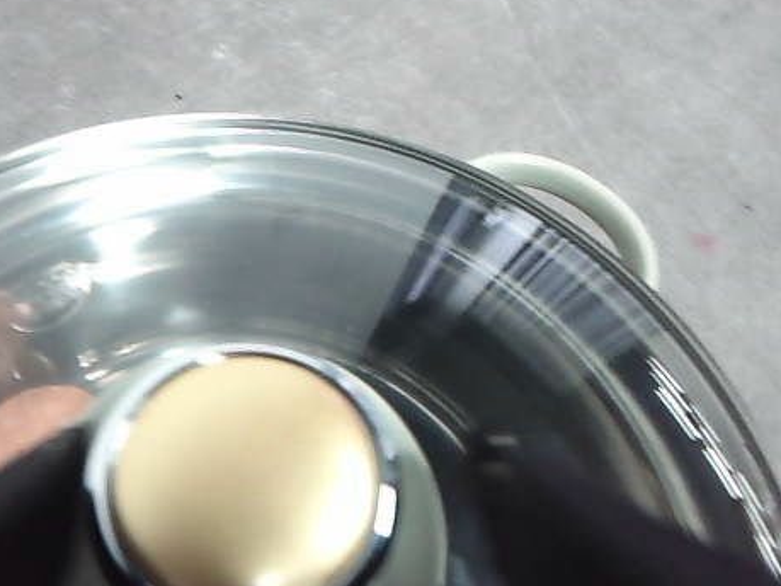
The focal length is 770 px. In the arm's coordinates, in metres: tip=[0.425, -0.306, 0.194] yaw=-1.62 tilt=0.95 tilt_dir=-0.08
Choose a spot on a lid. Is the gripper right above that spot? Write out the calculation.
Lid: pixel (113, 246)
Spot straight below the gripper: (277, 444)
Gap right in the image ≈ -0.045 m
Gap up in the image ≈ 0.081 m
Image right, in the arm's axes = (cos(yaw), sin(yaw)) = (cos(-1.62), sin(-1.62)) = (-0.049, -0.999)
Image up, in the arm's axes = (-sin(yaw), cos(yaw)) = (0.999, -0.049)
Move = gap right × image right + gap up × image up = -0.045 × (-0.049, -0.999) + 0.081 × (0.999, -0.049) = (0.083, 0.041) m
Target = tip + move = (0.425, -0.306) + (0.083, 0.041) = (0.508, -0.265) m
Length of the move = √(0.083² + 0.041²) = 0.093 m
Lined up (within 0.02 m)? 0.093 ≥ 0.02, so no
